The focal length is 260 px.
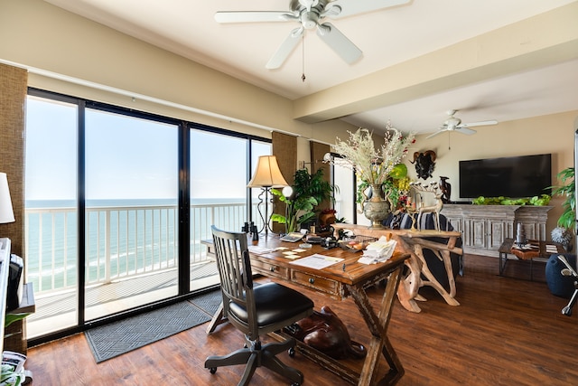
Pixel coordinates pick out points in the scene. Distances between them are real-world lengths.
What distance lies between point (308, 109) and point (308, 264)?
2.90 meters

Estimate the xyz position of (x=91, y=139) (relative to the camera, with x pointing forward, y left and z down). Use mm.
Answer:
(2531, 1948, -526)

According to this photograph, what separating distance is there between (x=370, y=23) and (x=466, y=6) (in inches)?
29.2

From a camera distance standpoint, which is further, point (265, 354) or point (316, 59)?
point (316, 59)

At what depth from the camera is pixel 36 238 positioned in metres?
2.82

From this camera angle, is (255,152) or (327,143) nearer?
(255,152)

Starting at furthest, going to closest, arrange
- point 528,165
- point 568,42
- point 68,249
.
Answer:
point 528,165
point 68,249
point 568,42

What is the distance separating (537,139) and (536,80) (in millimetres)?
2057

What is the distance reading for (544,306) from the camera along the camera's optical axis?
2.71 metres

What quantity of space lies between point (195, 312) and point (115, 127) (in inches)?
86.1

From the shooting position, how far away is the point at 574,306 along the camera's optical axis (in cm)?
271

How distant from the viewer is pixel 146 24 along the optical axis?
235 cm

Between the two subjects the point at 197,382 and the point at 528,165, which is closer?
the point at 197,382

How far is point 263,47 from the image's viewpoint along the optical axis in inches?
105

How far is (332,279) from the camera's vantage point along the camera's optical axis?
1414mm

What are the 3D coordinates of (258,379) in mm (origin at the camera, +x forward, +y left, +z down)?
(1715, 202, 1244)

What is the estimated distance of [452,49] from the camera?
2.59 meters

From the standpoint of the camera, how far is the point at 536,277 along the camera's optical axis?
11.9ft

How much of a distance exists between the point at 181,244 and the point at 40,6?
94.4 inches

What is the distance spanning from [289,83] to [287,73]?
0.30 m

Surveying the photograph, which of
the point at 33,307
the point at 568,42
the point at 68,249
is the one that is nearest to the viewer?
the point at 33,307

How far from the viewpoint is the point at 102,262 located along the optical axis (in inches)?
130

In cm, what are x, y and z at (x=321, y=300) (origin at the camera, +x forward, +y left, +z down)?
(299, -37, 125)
